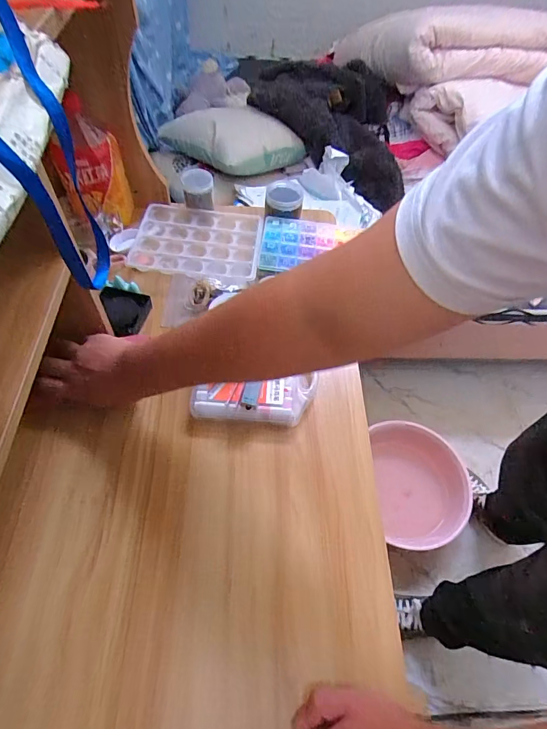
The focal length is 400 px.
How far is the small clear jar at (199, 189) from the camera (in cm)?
72.0
